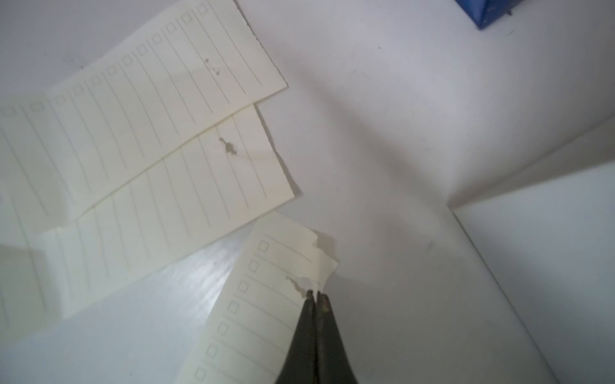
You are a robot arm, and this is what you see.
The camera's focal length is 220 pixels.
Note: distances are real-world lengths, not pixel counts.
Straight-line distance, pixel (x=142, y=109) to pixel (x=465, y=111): 18.5 centimeters.
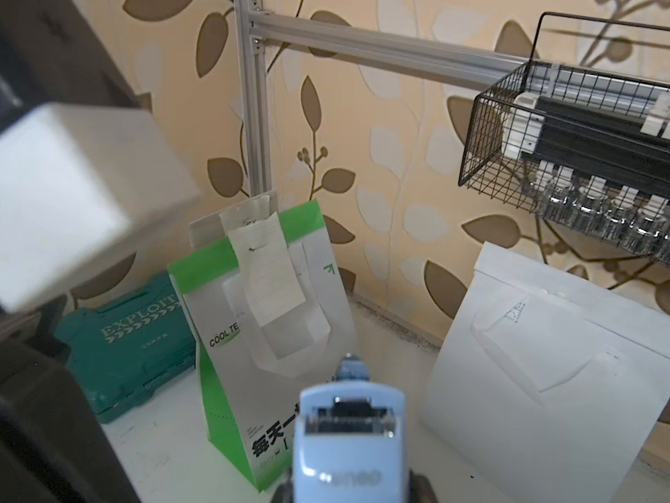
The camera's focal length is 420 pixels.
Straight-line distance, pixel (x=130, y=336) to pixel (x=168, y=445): 17.0 centimeters.
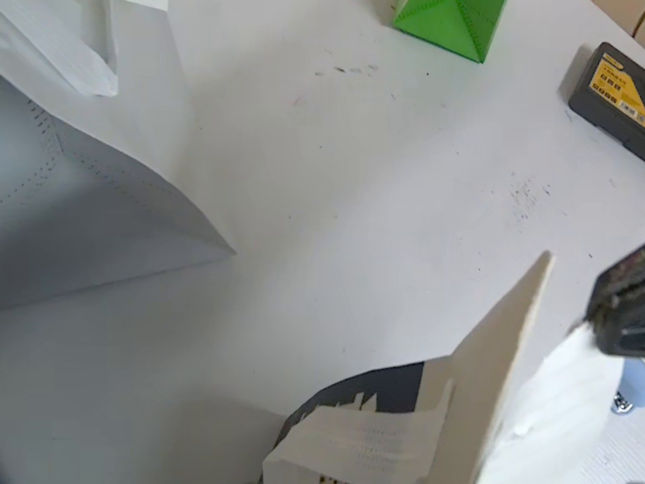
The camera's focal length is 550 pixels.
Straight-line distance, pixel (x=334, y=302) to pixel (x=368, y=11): 27.0 centimeters.
